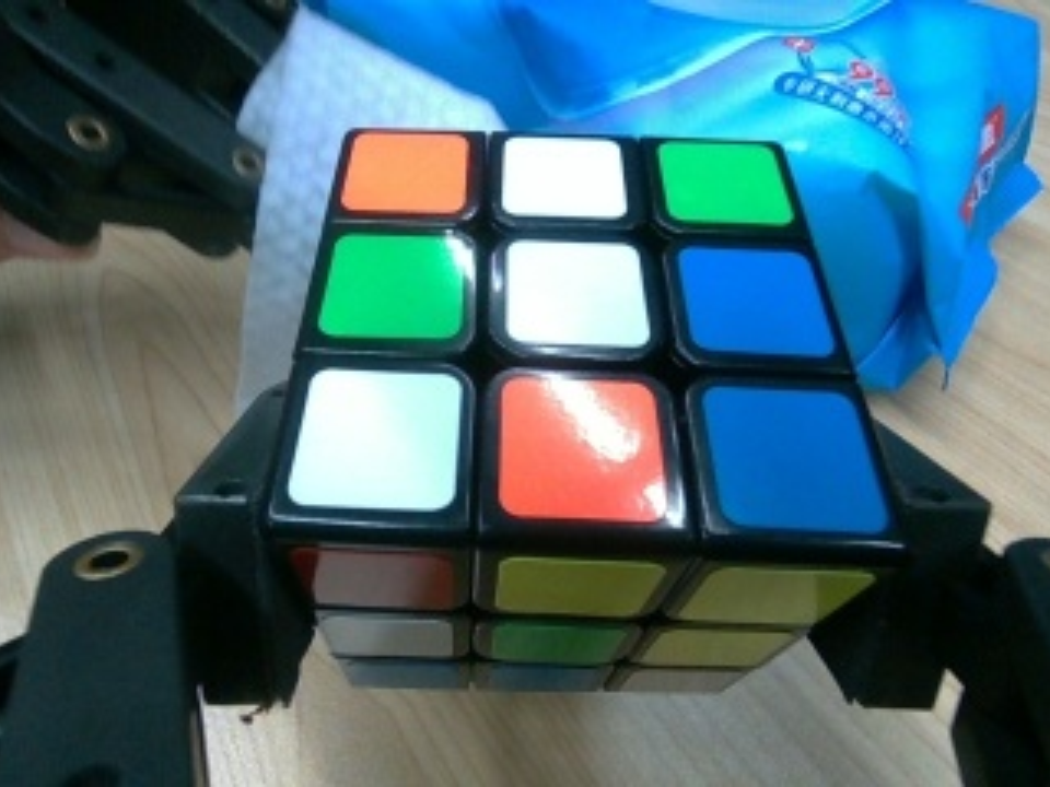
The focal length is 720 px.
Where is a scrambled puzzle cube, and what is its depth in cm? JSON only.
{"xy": [582, 503], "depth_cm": 5.5}
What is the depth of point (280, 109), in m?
0.110
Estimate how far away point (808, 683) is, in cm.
15.0
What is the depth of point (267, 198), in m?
0.108
